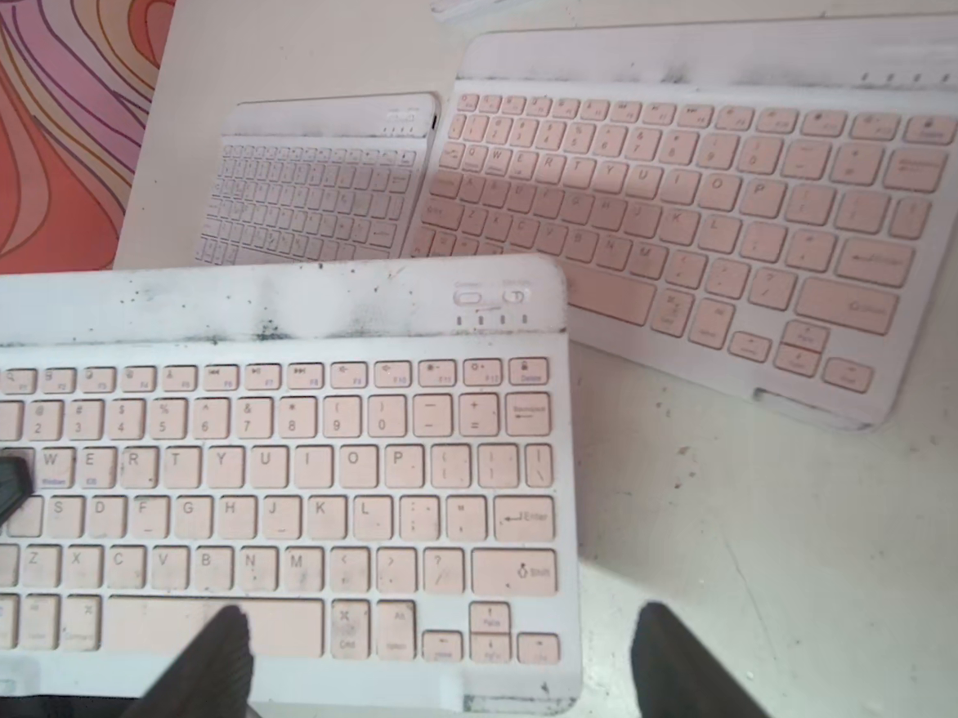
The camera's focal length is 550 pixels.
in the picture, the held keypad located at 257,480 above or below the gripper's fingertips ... Above.
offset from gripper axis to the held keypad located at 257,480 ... 69 mm to the left / 52 mm down.
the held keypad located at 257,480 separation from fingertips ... 128 mm.
